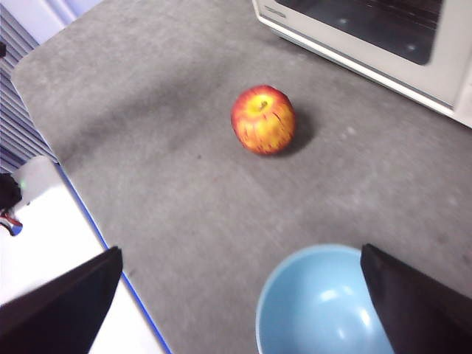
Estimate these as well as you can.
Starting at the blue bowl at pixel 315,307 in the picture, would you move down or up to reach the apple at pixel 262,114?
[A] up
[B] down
[A] up
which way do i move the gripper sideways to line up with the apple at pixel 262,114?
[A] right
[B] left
[A] right
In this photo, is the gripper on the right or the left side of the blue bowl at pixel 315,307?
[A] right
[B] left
[B] left
